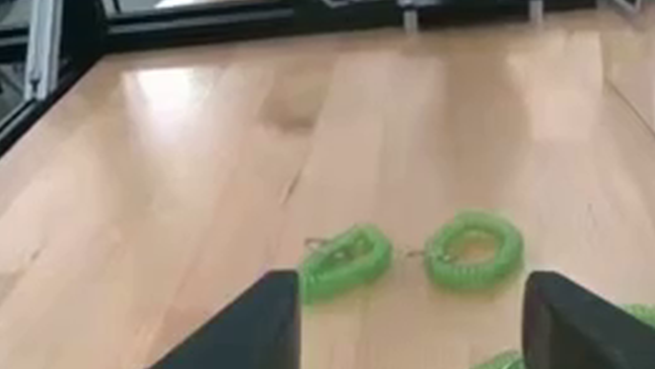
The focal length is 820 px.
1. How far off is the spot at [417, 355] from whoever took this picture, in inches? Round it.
Measured from the camera, the spot at [417, 355] is 14 in away.
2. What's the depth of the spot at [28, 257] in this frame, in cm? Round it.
The camera sees the spot at [28, 257] at a depth of 46 cm.
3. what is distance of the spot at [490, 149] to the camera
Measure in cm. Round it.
The camera is separated from the spot at [490, 149] by 51 cm.
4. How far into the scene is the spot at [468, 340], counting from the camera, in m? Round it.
The spot at [468, 340] appears at a camera distance of 0.35 m.
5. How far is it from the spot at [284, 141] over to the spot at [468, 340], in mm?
Taking depth into account, the spot at [284, 141] and the spot at [468, 340] are 248 mm apart.
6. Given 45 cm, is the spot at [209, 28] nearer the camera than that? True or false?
False.
